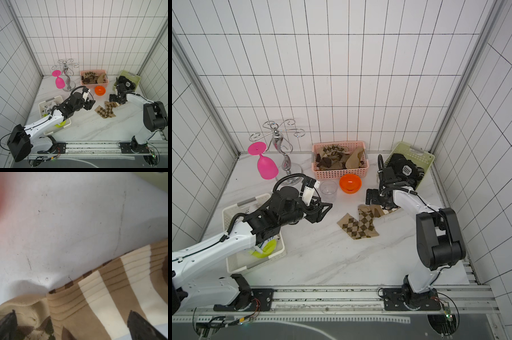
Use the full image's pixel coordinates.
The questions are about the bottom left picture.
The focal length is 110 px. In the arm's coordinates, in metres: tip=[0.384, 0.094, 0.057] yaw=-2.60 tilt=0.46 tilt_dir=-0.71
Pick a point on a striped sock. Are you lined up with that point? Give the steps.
Striped sock: at (142, 279)
Spot straight below the gripper: (75, 306)
Error right in the image ~ 0.065 m
Error up in the image ~ 0.029 m
Image right, in the arm's axes = (cos(yaw), sin(yaw)) = (cos(-2.60), sin(-2.60)) = (-0.857, -0.516)
Image up, in the arm's axes = (-sin(yaw), cos(yaw)) = (0.516, -0.857)
Move = error right * image right + error up * image up = 0.065 * (-0.857, -0.516) + 0.029 * (0.516, -0.857) = (-0.041, -0.058) m
Target = tip + move = (0.384, 0.094) + (-0.041, -0.058) = (0.343, 0.036) m
Length of the move = sqrt((-0.041)**2 + (-0.058)**2) = 0.071 m
Lined up (within 0.02 m)? 0.071 >= 0.02, so no
